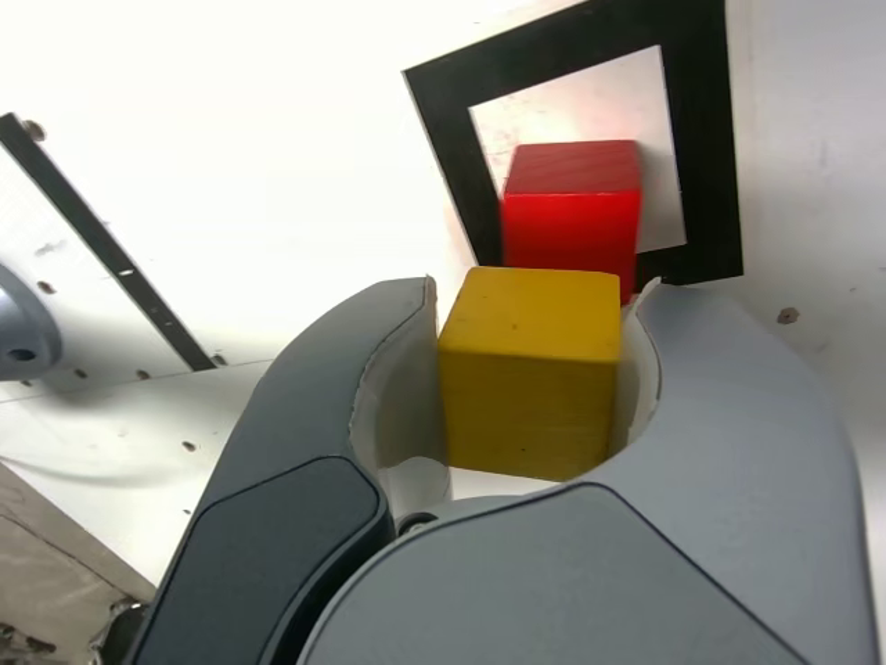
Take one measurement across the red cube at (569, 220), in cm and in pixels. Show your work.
Real size ≈ 3.9 cm
Edges: (503, 220), (640, 220)
Size in pixels = 640 − 503 = 137 px
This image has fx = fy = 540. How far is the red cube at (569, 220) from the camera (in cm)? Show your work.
Distance = focal length × real size / size in pixels = 540 × 3.9 / 137 = 15.4 cm
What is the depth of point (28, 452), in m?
0.433
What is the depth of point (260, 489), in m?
0.072
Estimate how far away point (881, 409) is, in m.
0.224
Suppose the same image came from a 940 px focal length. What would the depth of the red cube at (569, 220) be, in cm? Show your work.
Distance = focal length × real size / size in pixels = 940 × 3.9 / 137 = 26.8 cm
